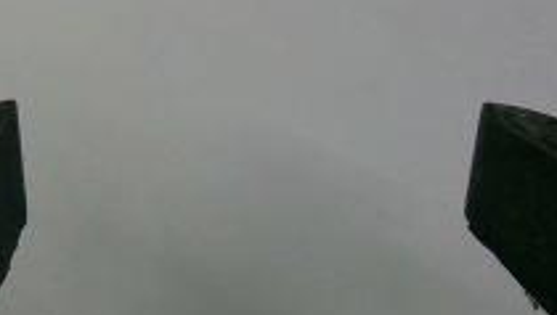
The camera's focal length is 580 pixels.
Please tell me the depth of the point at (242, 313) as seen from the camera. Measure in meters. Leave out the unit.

0.160

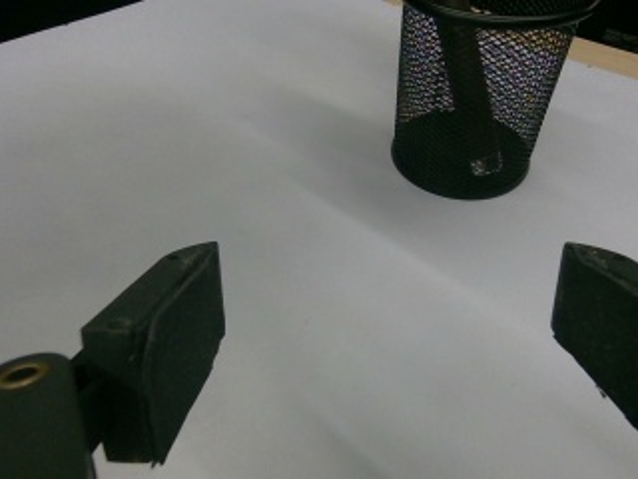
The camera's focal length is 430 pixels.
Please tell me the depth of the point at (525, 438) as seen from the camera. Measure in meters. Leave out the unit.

0.152

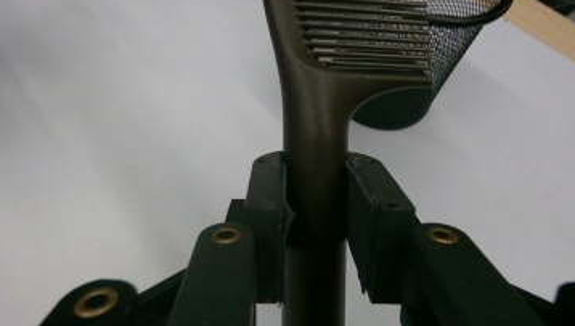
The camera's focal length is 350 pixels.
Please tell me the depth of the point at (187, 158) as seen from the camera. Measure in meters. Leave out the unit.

0.231

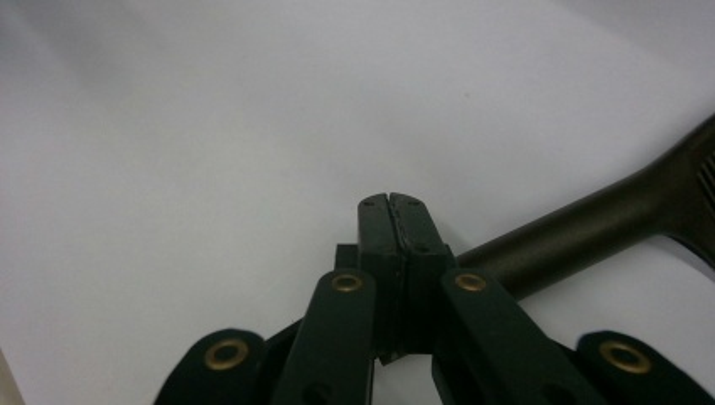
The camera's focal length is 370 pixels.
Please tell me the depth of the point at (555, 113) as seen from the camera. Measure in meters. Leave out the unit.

0.136

